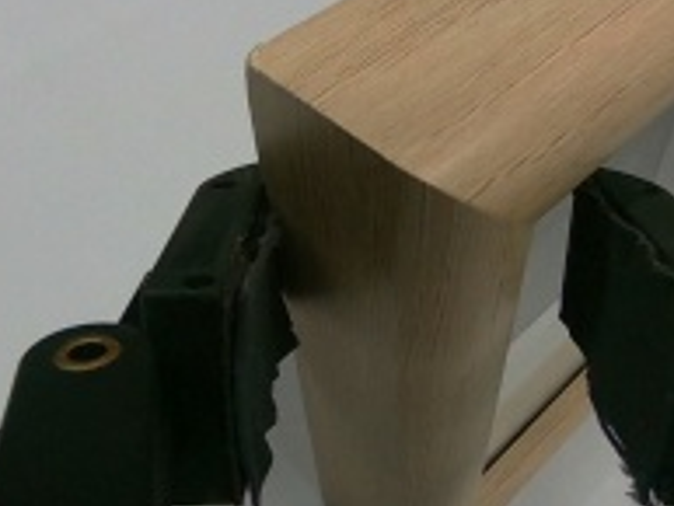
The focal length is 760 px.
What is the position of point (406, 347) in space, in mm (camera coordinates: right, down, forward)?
(8, 10, 84)

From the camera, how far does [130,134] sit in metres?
0.23

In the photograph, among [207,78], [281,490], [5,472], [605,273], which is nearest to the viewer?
[5,472]

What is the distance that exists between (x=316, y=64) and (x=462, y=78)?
1.4 centimetres

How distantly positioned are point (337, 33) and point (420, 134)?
0.052 ft

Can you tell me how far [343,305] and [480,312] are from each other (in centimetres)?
1.9

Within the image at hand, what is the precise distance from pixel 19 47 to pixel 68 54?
17 millimetres

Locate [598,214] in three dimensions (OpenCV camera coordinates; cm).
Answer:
(2.9, -0.4, 8.2)

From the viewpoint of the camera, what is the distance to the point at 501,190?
0.07 meters

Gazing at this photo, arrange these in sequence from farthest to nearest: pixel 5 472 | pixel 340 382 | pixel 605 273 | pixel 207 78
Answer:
pixel 207 78, pixel 340 382, pixel 605 273, pixel 5 472

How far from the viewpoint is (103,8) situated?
25.9cm

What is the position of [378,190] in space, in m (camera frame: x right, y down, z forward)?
(0.004, -0.006, 0.069)

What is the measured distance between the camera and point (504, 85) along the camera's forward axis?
0.07 meters

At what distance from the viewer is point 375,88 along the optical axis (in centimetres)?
7.0

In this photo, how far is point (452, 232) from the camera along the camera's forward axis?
0.07 m

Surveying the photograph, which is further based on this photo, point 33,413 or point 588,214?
point 588,214

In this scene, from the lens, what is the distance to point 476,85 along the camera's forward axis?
7.0 cm

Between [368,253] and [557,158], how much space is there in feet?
0.07

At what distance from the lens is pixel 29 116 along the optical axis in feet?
0.76

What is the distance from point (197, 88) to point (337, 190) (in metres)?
0.18

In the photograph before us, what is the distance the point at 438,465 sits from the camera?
106 mm

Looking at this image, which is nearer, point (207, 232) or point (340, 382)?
point (207, 232)

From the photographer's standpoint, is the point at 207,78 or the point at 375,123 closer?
the point at 375,123
